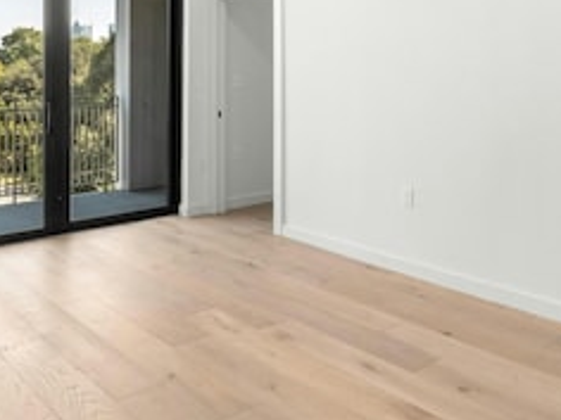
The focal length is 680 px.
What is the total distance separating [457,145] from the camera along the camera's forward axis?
3.98m

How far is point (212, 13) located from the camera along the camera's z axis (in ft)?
19.2

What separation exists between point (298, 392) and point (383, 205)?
1.91m

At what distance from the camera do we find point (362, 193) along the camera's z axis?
4.68 m

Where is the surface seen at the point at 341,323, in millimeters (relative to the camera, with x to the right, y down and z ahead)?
(310, 555, 3610)

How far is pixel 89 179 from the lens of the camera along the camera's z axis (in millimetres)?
5750

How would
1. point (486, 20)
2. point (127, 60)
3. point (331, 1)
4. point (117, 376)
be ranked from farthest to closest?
point (127, 60)
point (331, 1)
point (486, 20)
point (117, 376)

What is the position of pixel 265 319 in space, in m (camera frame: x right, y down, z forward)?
(-0.08, 0.54, 3.67)

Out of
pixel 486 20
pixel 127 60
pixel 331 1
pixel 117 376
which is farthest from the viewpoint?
pixel 127 60

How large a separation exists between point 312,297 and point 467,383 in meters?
1.21

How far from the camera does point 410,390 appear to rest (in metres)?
2.90

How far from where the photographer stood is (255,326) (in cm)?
358

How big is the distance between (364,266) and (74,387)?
2.21m

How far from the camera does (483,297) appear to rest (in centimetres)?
397

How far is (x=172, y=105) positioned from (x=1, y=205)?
1600 millimetres

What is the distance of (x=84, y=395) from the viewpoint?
286 centimetres

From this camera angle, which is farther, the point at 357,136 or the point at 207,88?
the point at 207,88

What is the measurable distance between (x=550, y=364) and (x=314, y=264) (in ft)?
5.93

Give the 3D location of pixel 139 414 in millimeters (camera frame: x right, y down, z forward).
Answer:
(-524, 739, 2722)

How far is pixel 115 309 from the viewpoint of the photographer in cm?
379

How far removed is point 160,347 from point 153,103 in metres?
3.12

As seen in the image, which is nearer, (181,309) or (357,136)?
(181,309)

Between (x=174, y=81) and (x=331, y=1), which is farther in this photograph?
(x=174, y=81)
